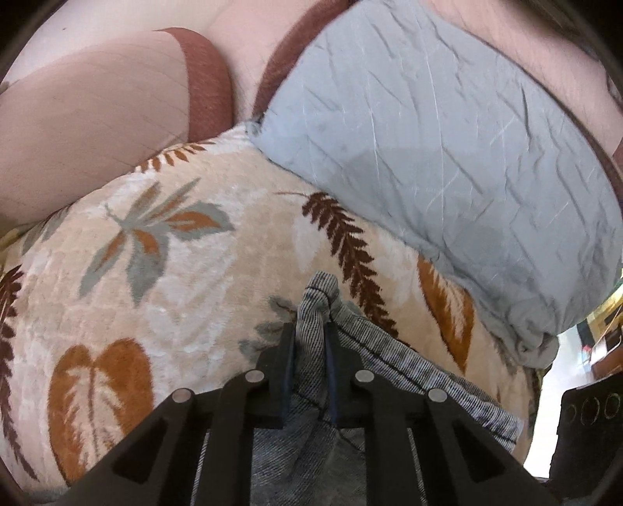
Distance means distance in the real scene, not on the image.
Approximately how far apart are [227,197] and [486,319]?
358 millimetres

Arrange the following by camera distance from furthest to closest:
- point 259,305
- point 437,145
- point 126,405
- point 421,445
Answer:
1. point 437,145
2. point 259,305
3. point 126,405
4. point 421,445

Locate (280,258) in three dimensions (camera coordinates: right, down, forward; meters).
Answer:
(-0.025, -0.009, 0.219)

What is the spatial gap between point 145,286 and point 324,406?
16.1cm

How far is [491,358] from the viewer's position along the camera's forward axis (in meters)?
0.215

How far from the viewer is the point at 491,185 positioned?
212 mm

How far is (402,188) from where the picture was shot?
0.881 feet

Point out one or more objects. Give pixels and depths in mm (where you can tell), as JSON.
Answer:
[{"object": "pink padded headboard", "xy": [89, 124]}, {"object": "plush leaf-print blanket", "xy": [163, 280], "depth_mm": 171}, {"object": "crumpled pale blue quilt", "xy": [447, 136], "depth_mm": 219}, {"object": "grey denim pants", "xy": [409, 373], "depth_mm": 112}]

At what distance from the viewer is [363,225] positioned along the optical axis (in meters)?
0.285

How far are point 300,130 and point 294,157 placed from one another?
38mm

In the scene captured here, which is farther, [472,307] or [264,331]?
[472,307]

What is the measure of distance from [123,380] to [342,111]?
354mm

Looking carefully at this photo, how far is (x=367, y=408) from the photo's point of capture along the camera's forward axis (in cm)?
6.1

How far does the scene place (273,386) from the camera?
0.069m

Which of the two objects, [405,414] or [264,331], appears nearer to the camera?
[405,414]

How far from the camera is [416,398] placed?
0.205ft

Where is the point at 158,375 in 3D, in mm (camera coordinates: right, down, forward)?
(-102, 73, 128)

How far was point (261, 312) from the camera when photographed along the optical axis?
0.182 meters
